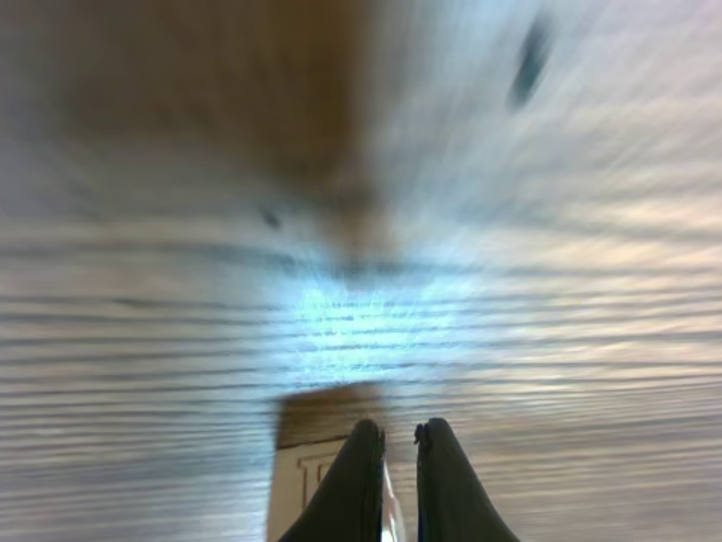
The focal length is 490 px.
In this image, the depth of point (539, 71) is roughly 9 centimeters.
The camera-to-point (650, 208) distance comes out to 11 centimeters.
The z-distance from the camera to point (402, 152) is 10 centimeters.
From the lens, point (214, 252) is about 11 centimeters away.
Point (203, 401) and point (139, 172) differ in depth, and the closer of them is point (139, 172).
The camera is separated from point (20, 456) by 14 centimeters.
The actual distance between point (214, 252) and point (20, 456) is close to 9 centimeters.
